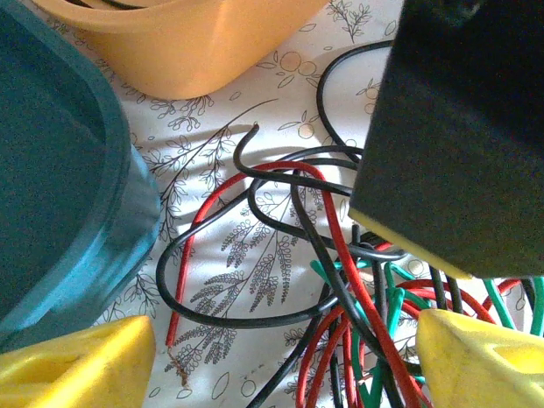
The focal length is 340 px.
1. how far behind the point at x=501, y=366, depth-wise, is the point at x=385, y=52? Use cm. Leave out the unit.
11.9
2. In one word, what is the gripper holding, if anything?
Nothing.
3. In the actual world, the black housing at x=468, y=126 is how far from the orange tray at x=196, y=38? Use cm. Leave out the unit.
11.3
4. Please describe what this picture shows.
The picture shows yellow gripper fingers above a white surface with a botanical print, on which black, red and green wires lie near a teal container, an orange container and a dark block-like object.
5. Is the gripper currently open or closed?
The gripper is open.
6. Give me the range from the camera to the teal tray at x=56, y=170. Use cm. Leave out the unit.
16.7
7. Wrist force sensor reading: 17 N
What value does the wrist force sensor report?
17 N
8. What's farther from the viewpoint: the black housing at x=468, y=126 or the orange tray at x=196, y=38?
orange tray
